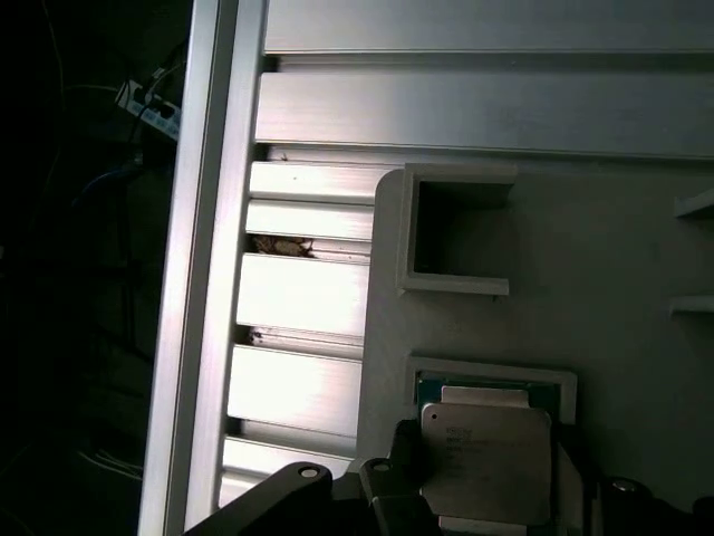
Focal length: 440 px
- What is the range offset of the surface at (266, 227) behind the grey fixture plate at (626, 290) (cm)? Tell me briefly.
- 3.8 cm, approximately.
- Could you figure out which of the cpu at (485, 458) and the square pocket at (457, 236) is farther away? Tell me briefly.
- It would be the square pocket.
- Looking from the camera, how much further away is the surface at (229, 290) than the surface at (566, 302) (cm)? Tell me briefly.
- Estimated 3.4 cm.
